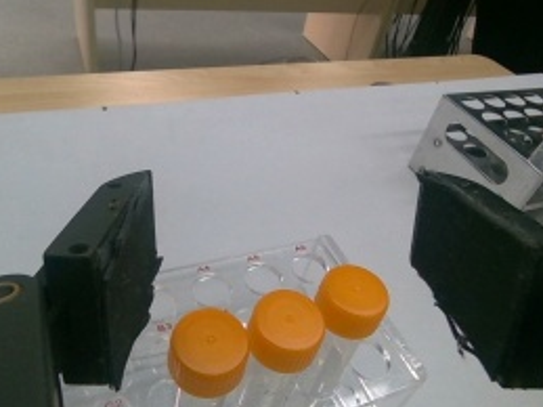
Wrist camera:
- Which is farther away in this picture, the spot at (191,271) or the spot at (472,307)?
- the spot at (191,271)
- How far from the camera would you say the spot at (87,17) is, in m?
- 1.436 metres
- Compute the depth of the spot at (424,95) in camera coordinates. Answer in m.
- 0.534 metres
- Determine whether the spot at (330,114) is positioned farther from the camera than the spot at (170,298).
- yes
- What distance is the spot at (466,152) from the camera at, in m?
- 0.365 metres
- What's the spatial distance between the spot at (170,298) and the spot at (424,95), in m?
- 0.443 metres
